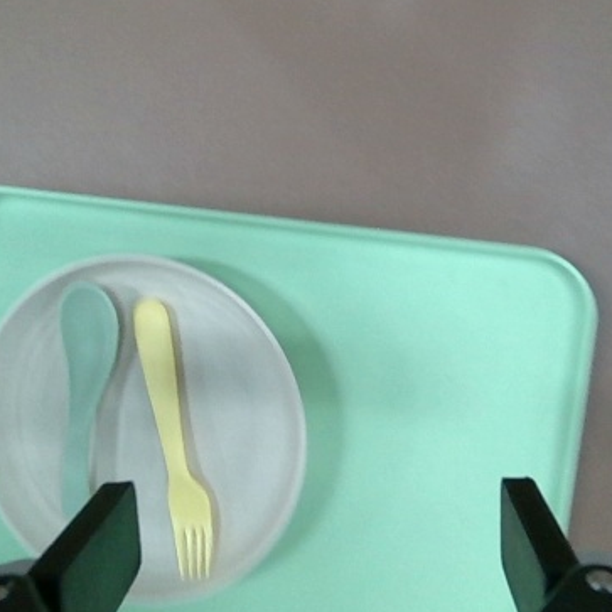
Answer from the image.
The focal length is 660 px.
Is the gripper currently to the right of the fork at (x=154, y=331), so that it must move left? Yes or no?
yes
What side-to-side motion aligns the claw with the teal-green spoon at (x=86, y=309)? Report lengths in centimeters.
left by 14.9 cm
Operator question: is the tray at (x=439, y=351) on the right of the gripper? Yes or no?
yes
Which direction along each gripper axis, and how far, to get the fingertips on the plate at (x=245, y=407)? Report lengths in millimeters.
left by 55 mm; down by 51 mm; forward by 209 mm
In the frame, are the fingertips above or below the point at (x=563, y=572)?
above
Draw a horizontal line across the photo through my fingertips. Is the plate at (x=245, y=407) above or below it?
above
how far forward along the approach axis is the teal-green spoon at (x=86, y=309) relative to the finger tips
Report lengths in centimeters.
22.0 cm
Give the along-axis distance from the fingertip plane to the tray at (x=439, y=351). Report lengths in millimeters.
197 mm
